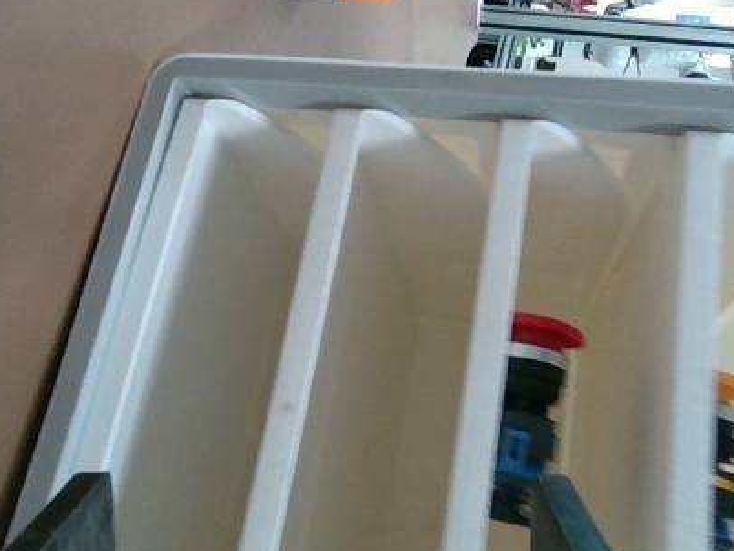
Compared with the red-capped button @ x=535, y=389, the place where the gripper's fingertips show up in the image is lower.
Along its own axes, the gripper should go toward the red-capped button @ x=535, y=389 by 0.072m right and 0.001m up.
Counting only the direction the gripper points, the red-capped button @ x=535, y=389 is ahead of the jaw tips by 0.098m.
